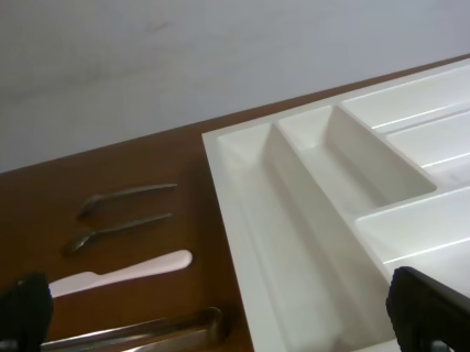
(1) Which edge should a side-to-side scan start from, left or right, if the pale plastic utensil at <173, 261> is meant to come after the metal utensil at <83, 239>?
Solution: Left
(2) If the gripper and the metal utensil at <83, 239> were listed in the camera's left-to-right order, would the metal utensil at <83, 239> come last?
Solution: No
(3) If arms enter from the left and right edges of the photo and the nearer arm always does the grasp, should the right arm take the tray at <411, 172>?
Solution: Yes
